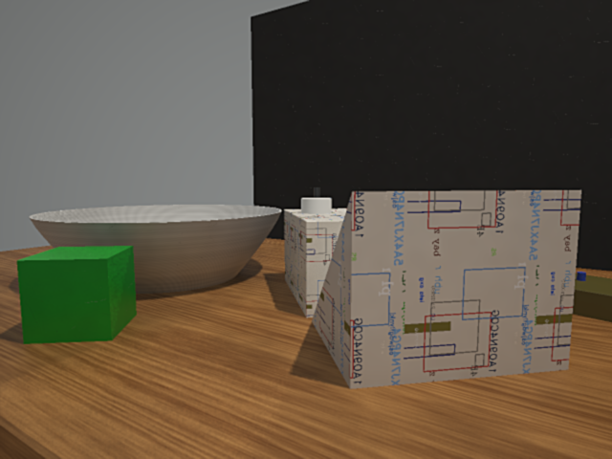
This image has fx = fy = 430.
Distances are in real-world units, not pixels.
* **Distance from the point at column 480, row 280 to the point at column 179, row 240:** 24.4 centimeters
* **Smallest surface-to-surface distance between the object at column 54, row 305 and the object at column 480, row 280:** 13.7 centimeters
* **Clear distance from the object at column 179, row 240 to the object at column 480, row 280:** 11.8 centimeters
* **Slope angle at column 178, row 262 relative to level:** 53°
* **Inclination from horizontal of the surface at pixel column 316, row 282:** 90°
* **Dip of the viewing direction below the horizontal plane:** 7°
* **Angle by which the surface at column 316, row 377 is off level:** 0°
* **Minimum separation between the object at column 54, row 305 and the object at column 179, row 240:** 1.9 centimeters
